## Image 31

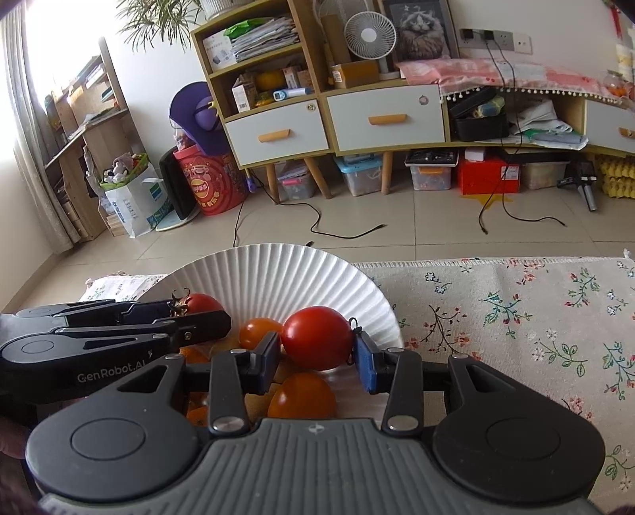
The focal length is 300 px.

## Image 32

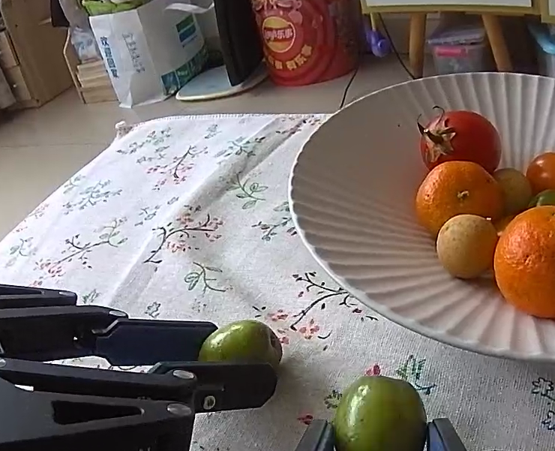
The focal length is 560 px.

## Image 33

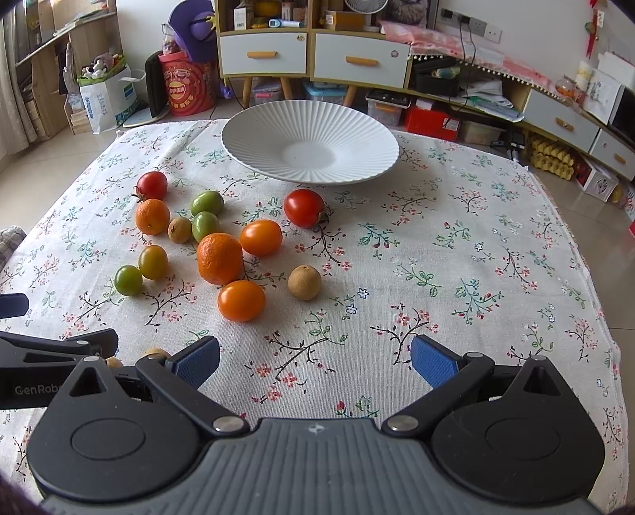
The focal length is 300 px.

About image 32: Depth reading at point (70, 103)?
About 194.1 cm.
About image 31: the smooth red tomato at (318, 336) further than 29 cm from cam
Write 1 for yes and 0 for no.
0
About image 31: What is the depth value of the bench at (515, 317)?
About 17.2 cm.
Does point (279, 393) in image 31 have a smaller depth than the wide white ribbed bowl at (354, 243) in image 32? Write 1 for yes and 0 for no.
1
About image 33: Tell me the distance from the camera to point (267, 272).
About 24.6 cm.
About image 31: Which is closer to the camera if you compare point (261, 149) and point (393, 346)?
Point (393, 346).
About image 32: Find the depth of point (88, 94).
About 183.1 cm.
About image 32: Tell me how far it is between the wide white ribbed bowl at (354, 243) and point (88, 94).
About 181.8 cm.
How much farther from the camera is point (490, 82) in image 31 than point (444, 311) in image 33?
40.6 cm.
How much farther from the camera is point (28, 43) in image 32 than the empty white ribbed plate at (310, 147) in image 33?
160.9 cm.
